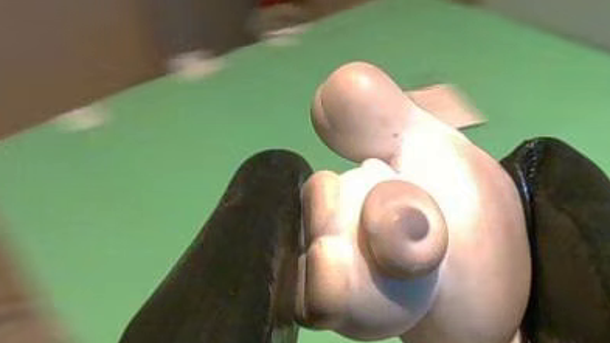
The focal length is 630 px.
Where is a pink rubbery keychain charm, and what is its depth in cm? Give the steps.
Pixel: (416, 256)
Edges: (299, 267), (530, 278)
Size in pixels = √((530 - 299)² + (278 - 267)²) = 231 px
True size ≈ 3.0 cm
Depth = focal length × true size / size in pixels = 630 × 3.0 / 231 = 8.2 cm
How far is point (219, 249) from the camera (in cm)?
7.0
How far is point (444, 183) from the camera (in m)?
0.085
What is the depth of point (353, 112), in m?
0.095
